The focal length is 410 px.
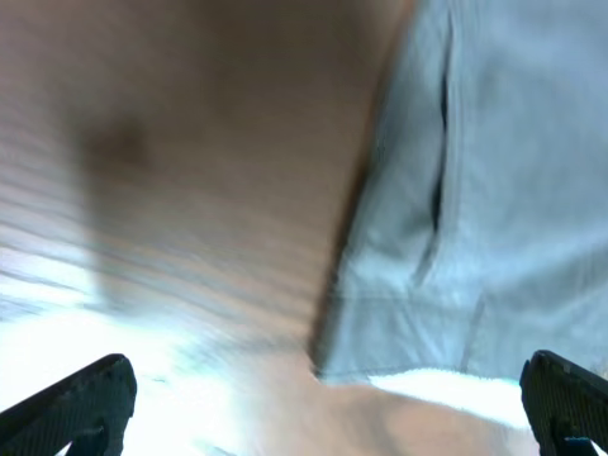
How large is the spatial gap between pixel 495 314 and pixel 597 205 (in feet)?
0.34

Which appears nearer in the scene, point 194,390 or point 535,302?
point 194,390

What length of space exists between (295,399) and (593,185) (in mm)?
223

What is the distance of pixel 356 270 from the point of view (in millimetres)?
199

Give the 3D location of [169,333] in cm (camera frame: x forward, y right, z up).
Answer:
(17.3, -5.5, -4.4)

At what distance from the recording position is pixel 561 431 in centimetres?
7.7

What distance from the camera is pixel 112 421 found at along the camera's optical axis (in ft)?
0.29

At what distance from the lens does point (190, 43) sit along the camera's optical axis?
161mm

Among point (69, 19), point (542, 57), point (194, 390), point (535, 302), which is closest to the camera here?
point (69, 19)

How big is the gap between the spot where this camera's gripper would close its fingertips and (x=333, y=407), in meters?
0.12

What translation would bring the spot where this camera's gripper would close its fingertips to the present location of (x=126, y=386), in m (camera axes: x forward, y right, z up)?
(0.000, -0.045, -0.002)

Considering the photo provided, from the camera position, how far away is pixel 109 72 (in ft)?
0.51

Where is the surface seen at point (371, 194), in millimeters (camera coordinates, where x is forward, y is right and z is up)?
(196, 33, 16)

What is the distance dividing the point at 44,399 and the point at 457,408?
0.22 metres

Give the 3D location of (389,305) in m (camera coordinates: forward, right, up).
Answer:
(0.208, 0.044, -0.040)

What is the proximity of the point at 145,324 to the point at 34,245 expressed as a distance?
1.94 inches

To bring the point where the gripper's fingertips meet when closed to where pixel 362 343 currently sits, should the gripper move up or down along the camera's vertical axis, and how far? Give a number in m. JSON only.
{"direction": "down", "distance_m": 0.024}

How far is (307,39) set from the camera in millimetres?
176

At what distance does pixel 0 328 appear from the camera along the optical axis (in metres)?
0.15

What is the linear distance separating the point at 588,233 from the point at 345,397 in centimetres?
18.7

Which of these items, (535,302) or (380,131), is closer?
(380,131)

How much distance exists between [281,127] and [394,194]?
0.211ft

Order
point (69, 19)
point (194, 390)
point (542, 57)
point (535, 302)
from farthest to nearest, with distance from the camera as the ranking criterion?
point (535, 302), point (542, 57), point (194, 390), point (69, 19)

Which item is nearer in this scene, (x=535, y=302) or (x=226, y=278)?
(x=226, y=278)

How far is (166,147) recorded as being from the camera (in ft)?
0.54

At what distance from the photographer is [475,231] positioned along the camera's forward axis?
0.723ft

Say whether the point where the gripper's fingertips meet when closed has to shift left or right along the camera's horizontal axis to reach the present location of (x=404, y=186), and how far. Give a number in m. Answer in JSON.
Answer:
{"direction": "right", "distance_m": 0.045}
